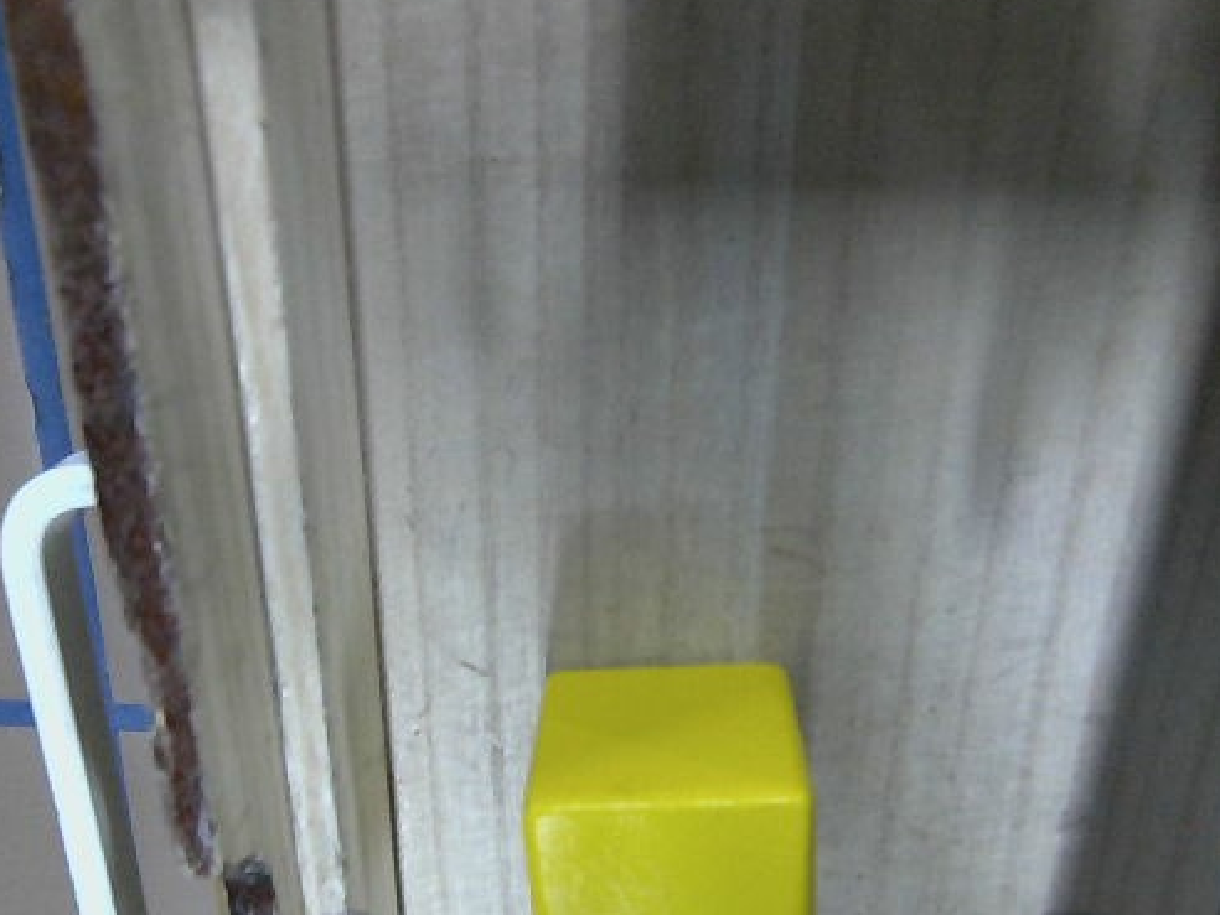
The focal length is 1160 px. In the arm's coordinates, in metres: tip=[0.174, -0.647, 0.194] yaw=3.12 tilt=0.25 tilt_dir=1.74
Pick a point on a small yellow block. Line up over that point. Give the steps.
Small yellow block: pixel (670, 789)
Where the gripper would land: (646, 597)
Error right in the image: about 0.001 m
Error up in the image: about -0.011 m
Image right, in the arm's axes = (cos(yaw), sin(yaw)) = (cos(3.12), sin(3.12)) = (-1.000, 0.022)
Image up, in the arm's axes = (-sin(yaw), cos(yaw)) = (-0.022, -1.000)
Move = error right * image right + error up * image up = 0.001 * (-1.000, 0.022) + (-0.011) * (-0.022, -1.000) = (-0.001, 0.011) m
New position = tip + move = (0.174, -0.647) + (-0.001, 0.011) = (0.173, -0.636) m
Length of the move = sqrt((-0.001)^2 + 0.011^2) = 0.011 m
Lined up before moving (within 0.02 m)? 0.011 < 0.02, so yes
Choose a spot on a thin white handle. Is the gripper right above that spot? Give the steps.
Thin white handle: pixel (43, 514)
Where the gripper would land: (646, 597)
Error right in the image: about -0.100 m
Error up in the image: about 0.032 m
Image right, in the arm's axes = (cos(yaw), sin(yaw)) = (cos(3.12), sin(3.12)) = (-1.000, 0.022)
Image up, in the arm's axes = (-sin(yaw), cos(yaw)) = (-0.022, -1.000)
Move = error right * image right + error up * image up = -0.100 * (-1.000, 0.022) + 0.032 * (-0.022, -1.000) = (0.099, -0.034) m
New position = tip + move = (0.174, -0.647) + (0.099, -0.034) = (0.273, -0.681) m
Length of the move = sqrt(0.099^2 + (-0.034)^2) = 0.105 m
Lined up (within 0.02 m)? 0.105 >= 0.02, so no
